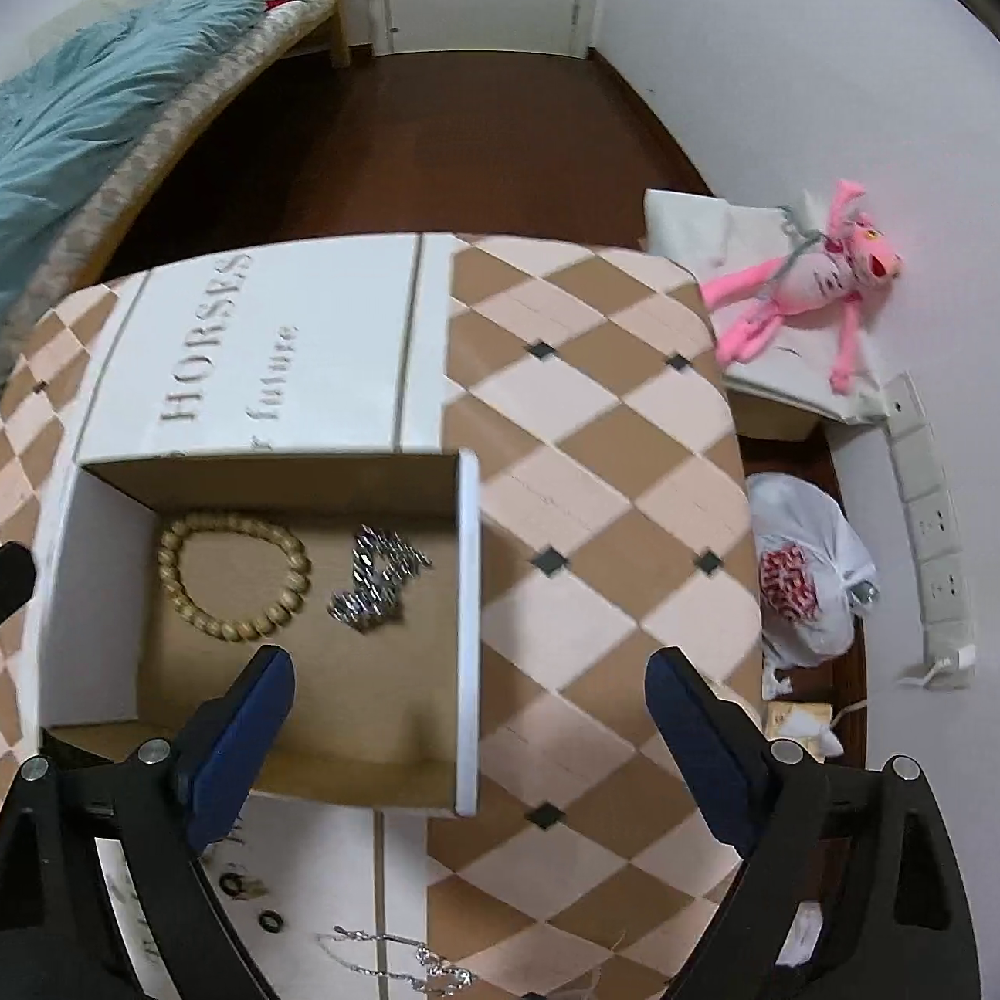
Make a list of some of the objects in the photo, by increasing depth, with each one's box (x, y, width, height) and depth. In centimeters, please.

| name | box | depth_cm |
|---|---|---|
| silver metal chain | [328, 525, 104, 107] | 21.5 |
| white cardboard box | [38, 235, 442, 580] | 24.8 |
| white plastic bag | [747, 473, 129, 200] | 49.7 |

